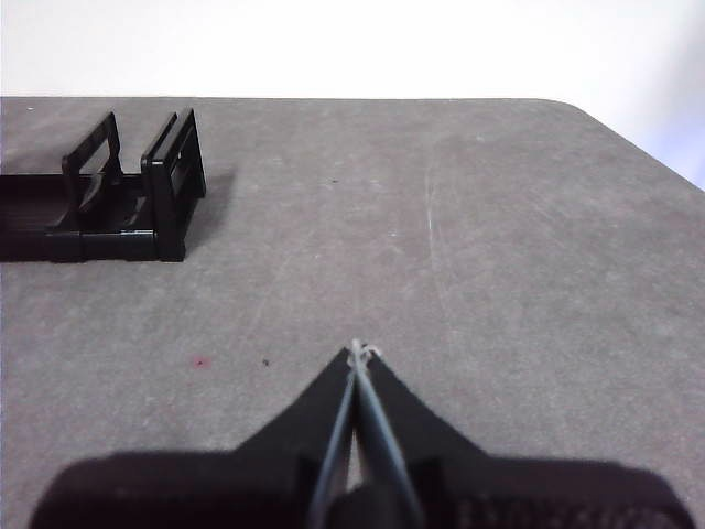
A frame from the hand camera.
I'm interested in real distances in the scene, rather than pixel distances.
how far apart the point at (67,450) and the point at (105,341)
about 7.5 cm
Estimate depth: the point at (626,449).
about 24.6 cm
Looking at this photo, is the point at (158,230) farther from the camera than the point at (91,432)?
yes
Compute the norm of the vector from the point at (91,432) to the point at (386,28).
about 60.6 cm
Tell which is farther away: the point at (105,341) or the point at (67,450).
the point at (105,341)
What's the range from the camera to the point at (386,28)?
about 66.9 cm
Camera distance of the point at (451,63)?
about 70.2 cm
